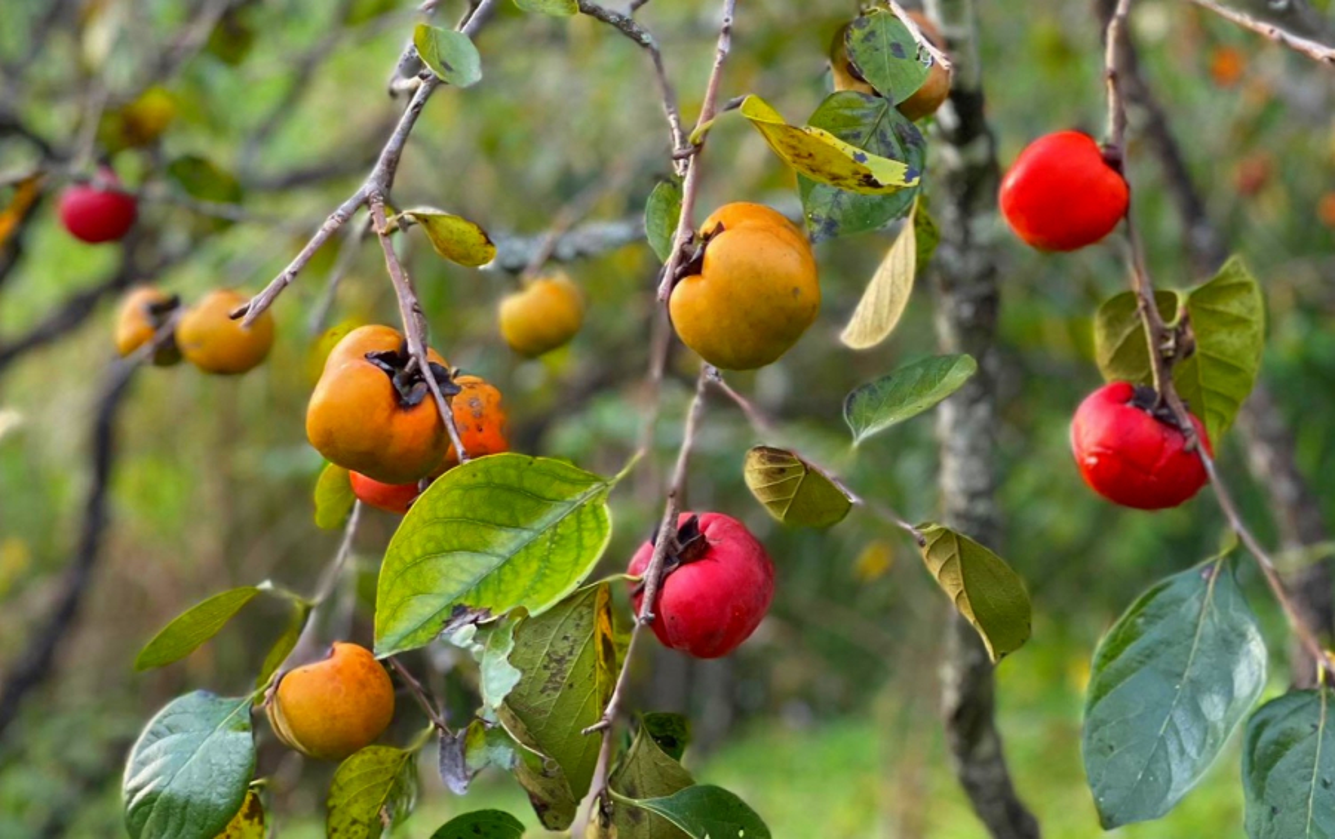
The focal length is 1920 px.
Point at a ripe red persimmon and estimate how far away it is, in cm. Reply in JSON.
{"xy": [709, 586], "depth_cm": 66.7}
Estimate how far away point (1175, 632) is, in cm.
73.3
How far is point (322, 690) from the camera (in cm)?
69.6
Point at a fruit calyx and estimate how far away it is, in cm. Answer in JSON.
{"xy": [411, 375], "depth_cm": 64.6}
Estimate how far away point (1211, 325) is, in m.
0.789
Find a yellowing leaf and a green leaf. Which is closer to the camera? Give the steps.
Yellowing leaf: at (828, 154), depth ≈ 62.6 cm
Green leaf: at (1169, 692), depth ≈ 70.7 cm
Compare the depths: 62.6 < 70.7
Closer: yellowing leaf
